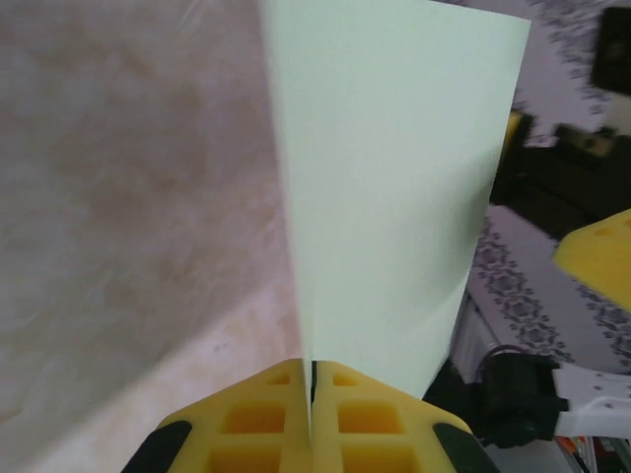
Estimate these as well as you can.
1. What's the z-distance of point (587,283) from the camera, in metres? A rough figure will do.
0.15
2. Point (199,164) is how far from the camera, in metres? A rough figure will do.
0.39
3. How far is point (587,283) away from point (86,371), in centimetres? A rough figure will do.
28
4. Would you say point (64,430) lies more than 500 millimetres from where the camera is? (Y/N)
N.
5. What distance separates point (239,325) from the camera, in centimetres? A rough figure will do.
34
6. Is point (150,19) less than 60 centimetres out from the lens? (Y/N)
Y.
